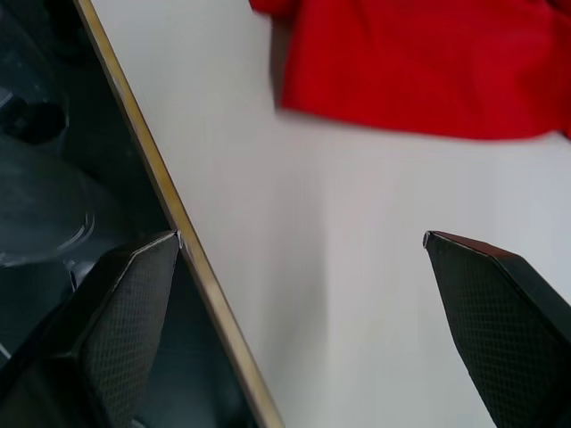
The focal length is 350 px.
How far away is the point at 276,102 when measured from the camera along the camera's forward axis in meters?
0.166

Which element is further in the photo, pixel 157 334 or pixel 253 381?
pixel 253 381

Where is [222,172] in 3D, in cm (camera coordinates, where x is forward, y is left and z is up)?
(14.9, 2.7, 1.7)

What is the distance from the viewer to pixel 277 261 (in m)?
0.142

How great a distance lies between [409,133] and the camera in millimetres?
182

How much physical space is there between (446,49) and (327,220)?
0.477 feet

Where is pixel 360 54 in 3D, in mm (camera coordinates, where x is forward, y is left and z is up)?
(190, -40, 85)

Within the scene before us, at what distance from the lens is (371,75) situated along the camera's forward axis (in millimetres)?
188

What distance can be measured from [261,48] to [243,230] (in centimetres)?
9.5

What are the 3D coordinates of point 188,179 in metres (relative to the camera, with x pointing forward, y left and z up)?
(0.145, 0.041, 0.013)

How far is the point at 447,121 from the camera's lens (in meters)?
0.193

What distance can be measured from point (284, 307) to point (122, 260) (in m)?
0.077

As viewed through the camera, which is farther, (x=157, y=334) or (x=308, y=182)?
(x=308, y=182)

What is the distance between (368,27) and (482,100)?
0.265 feet

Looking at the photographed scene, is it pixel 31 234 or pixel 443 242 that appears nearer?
pixel 443 242

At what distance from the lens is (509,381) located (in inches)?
2.57

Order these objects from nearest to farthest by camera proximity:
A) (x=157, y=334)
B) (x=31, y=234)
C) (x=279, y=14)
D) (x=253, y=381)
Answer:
1. (x=157, y=334)
2. (x=253, y=381)
3. (x=279, y=14)
4. (x=31, y=234)

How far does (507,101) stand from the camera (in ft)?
0.705

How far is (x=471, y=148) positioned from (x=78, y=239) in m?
0.336

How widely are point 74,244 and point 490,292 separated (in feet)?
1.167

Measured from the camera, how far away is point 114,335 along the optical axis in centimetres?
6.2

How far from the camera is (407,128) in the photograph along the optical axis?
0.600 ft

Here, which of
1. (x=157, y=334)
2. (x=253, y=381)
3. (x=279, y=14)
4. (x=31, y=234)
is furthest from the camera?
(x=31, y=234)
